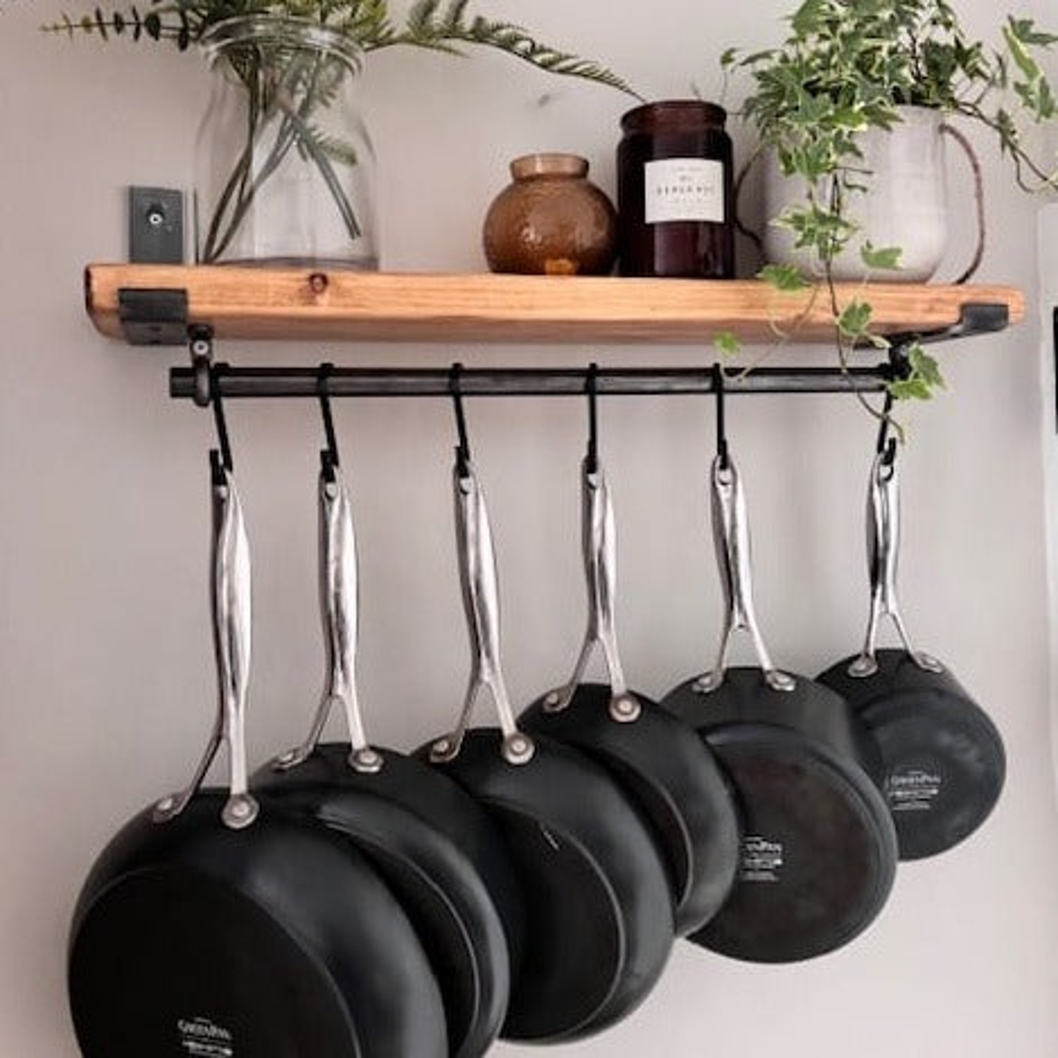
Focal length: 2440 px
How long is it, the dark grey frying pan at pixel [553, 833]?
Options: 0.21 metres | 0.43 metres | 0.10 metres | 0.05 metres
0.43 metres

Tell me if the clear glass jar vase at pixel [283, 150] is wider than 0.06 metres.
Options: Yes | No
Yes

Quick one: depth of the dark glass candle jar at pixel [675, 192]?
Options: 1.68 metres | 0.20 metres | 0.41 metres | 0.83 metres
1.68 metres

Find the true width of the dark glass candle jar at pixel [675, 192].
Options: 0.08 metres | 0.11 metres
0.08 metres

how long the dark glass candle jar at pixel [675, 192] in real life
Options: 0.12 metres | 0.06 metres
0.12 metres

